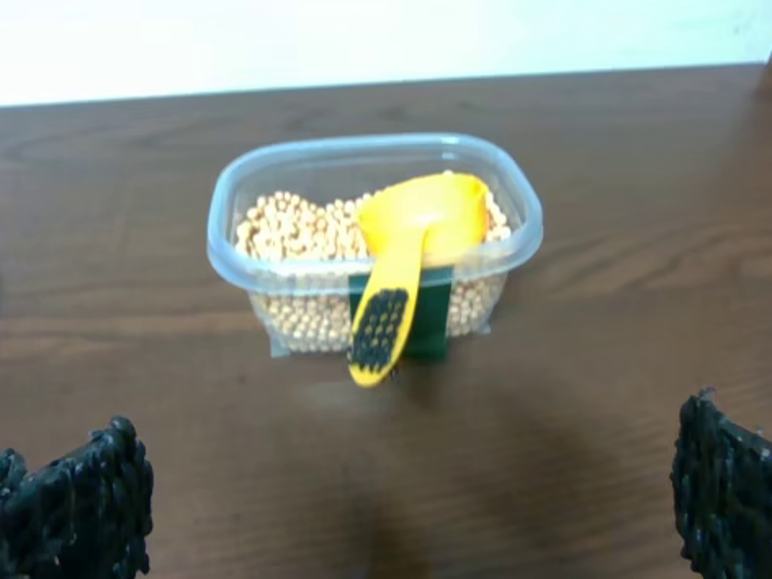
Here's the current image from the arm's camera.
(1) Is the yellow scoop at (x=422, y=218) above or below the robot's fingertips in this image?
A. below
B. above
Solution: B.
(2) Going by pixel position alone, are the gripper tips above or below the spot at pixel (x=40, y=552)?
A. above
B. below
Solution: A.
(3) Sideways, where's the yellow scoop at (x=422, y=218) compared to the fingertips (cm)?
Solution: 1.0 cm to the right
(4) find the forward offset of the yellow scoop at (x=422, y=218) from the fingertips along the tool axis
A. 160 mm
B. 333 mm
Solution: A.
